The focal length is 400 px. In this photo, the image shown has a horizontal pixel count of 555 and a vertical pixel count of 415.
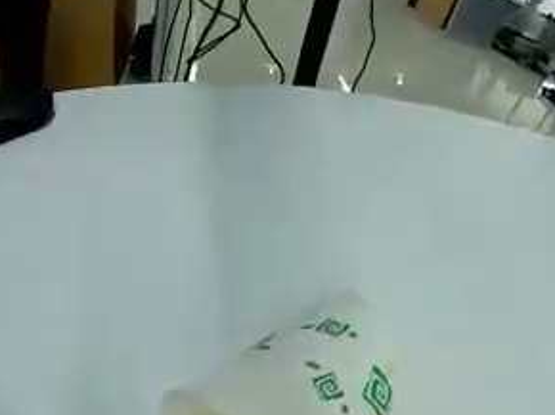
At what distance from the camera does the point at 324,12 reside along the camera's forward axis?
517 millimetres

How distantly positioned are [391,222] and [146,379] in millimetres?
192

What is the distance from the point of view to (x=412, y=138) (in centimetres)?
37.7

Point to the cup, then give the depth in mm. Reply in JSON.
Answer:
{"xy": [293, 404], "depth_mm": 111}

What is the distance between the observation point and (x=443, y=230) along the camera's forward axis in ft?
0.926

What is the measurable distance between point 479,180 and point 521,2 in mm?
4794

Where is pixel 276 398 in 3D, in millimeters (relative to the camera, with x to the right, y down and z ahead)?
(-1, 58, 113)

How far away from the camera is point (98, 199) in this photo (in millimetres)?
245

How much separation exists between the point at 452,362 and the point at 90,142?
0.296 m

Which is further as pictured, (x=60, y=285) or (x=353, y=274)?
(x=353, y=274)

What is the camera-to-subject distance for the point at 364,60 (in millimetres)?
2533

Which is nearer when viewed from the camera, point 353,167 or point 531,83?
point 353,167

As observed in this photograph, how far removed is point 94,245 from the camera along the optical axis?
0.218 meters

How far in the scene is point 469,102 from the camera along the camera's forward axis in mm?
2498

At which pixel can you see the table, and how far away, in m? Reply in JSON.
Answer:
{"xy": [523, 236], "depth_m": 0.302}

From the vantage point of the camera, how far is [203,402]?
0.390 feet

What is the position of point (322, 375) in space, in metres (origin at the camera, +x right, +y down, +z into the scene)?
(0.014, 0.053, 0.119)

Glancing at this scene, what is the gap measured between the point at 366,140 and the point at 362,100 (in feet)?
0.280

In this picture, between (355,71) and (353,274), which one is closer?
(353,274)
